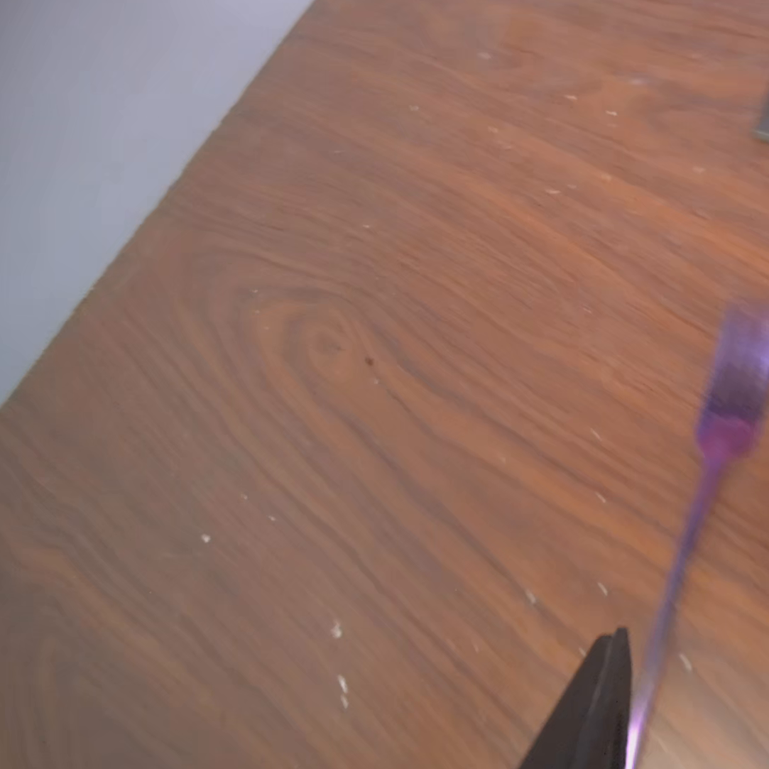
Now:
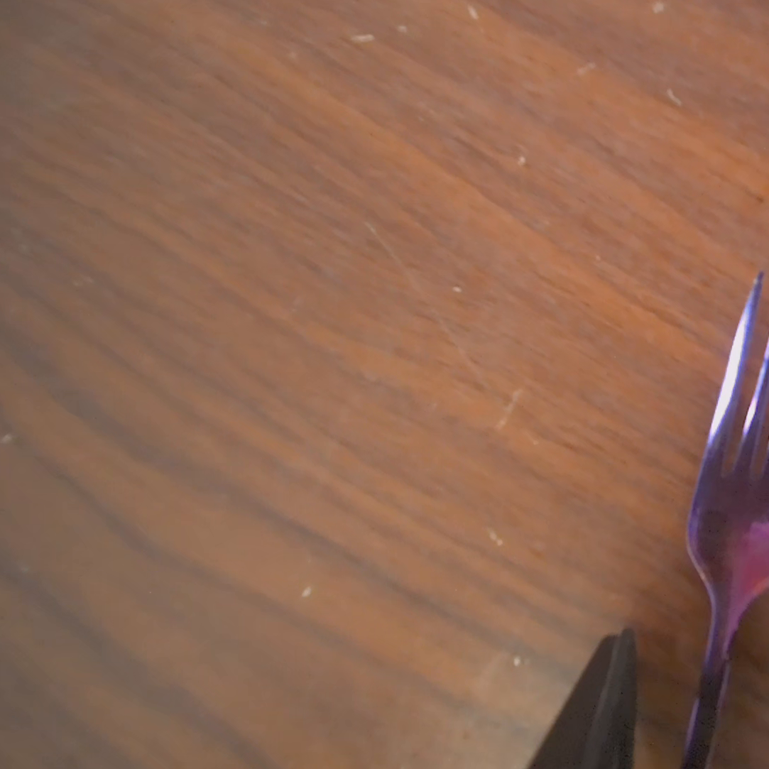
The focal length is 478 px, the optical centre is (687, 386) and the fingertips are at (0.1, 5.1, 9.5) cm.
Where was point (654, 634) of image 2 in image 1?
[673, 487]
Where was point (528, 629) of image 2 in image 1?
[609, 482]
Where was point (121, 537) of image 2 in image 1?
[421, 428]
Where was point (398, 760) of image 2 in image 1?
[538, 543]
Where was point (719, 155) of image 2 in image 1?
[725, 242]
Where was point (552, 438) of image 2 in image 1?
[629, 385]
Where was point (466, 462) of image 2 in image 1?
[585, 396]
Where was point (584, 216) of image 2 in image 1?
[653, 274]
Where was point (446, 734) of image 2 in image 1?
[563, 532]
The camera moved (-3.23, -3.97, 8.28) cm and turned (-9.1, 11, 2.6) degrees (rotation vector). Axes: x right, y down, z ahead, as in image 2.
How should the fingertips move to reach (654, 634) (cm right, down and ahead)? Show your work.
Same point in image 1: (673, 487)
Lens distortion: small
With the camera's turn undone = (673, 487) rotated by (9.1, -11, -2.6) degrees = (584, 413)
Disparity in y = 413 - 634 = -221 px
Pixels from centre = 413 - 386 = 27 px
Depth = (focal length × move down - pixels from centre × move ahead) / disparity = (478 × (-3.97) - 27 × 8.28) / (-221) = (-1897.66 - 223.56) / (-221) = -2121.22 / (-221) = 9.6 cm
Right of the camera ≈ -0.7 cm
Down from the camera ≈ 4.6 cm
From the fingertips = (right, down, depth) - fingertips = (-0.7, 4.6, 9.6) - (0.1, 5.1, 9.5) = (-0.8, -0.5, 0.1) cm
Is that point where the fingertips would close? yes
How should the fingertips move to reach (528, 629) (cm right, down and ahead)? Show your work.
Same point in image 1: (609, 482)
Lens distortion: small
With the camera's turn undone = (609, 482) rotated by (9.1, -11, -2.6) degrees = (516, 413)
Disparity in y = 413 - 629 = -216 px
Pixels from centre = 413 - 386 = 27 px
Depth = (focal length × move down - pixels from centre × move ahead) / disparity = (478 × (-3.97) - 27 × 8.28) / (-216) = (-1897.66 - 223.56) / (-216) = -2121.22 / (-216) = 9.8 cm
Right of the camera ≈ -3.3 cm
Down from the camera ≈ 4.7 cm
From the fingertips = (right, down, depth) - fingertips = (-3.3, 4.7, 9.8) - (0.1, 5.1, 9.5) = (-3.4, -0.4, 0.3) cm
Is that point where the fingertips would close? maybe
